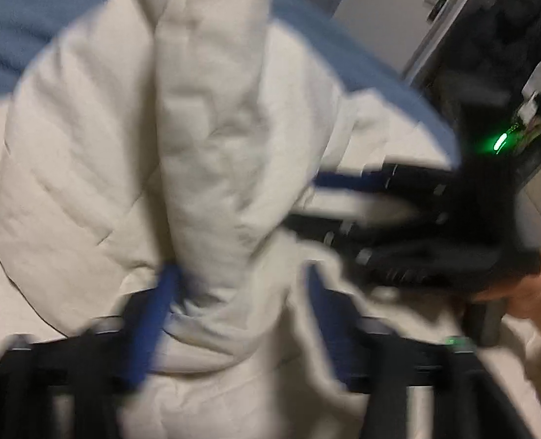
how far away is point x=63, y=3 from the camera in this shot
[A] 0.217 metres
[B] 0.125 metres

[A] 0.217 metres

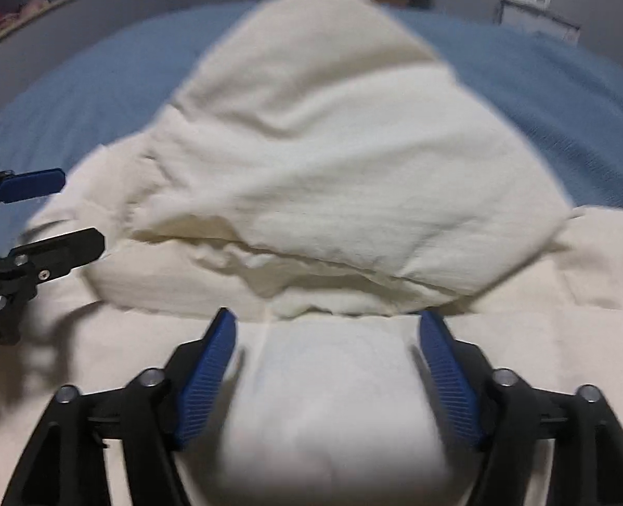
how far away is point x=165, y=140 from the camera in this shot
[A] 0.157 metres
[B] 0.081 metres

[A] 0.157 metres

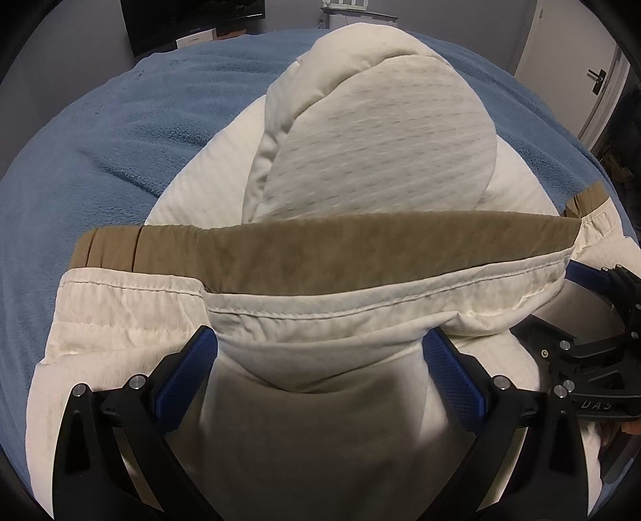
how far away is point x=341, y=333 from the camera in this shot
[A] 0.198 metres
[B] 0.087 metres
[C] 0.298 metres
[D] 0.131 metres

[B] 0.087 metres

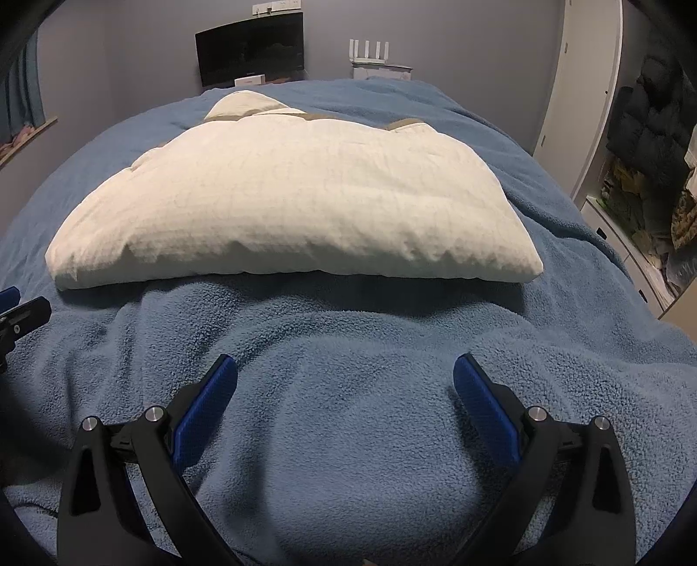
how far away is point x=531, y=198 from the camera in this shot
[A] 1.465 metres
[B] 0.676 metres
[C] 3.175 metres
[D] 0.312 metres

[D] 0.312 metres

